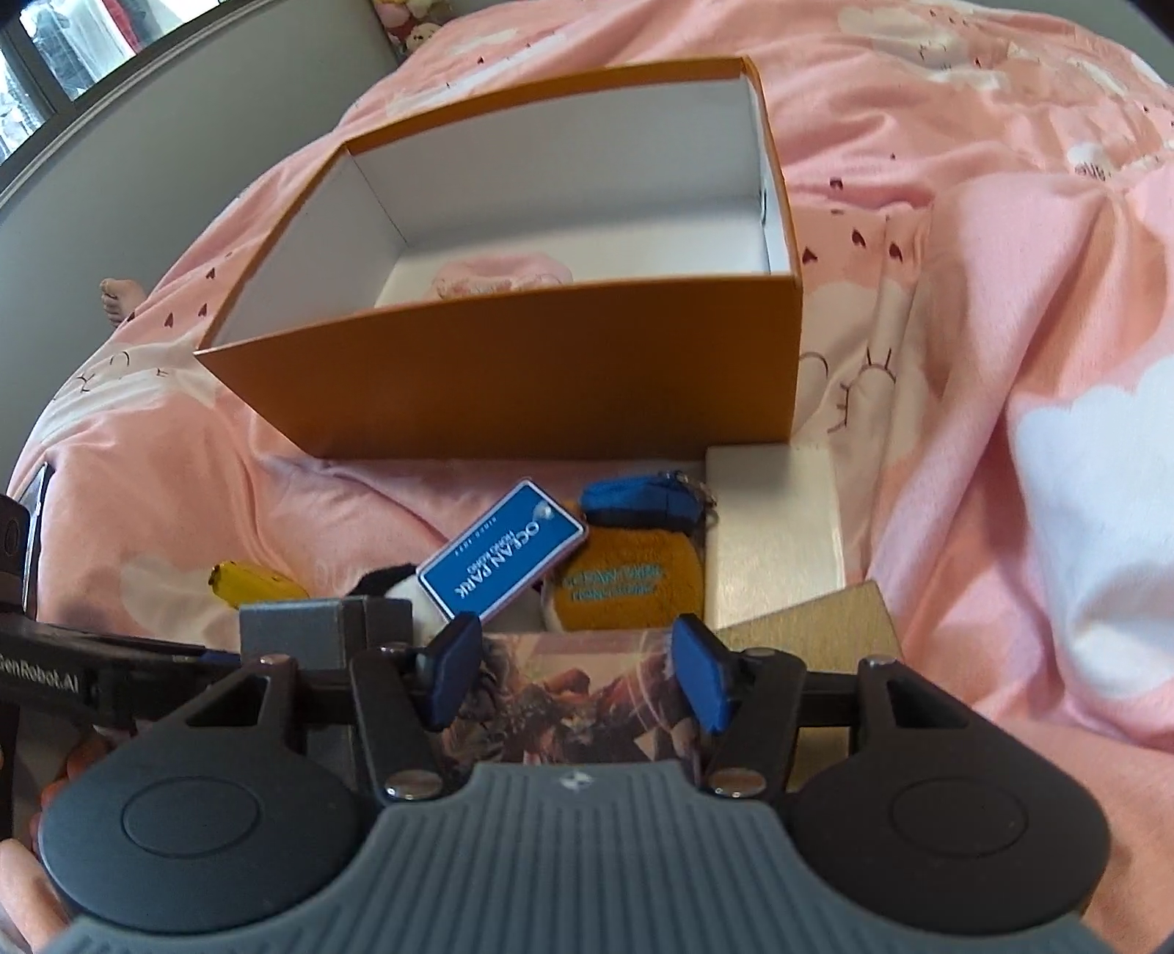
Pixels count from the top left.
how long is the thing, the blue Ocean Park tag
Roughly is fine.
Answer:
0.06 metres.
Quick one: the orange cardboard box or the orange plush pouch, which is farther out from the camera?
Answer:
The orange cardboard box.
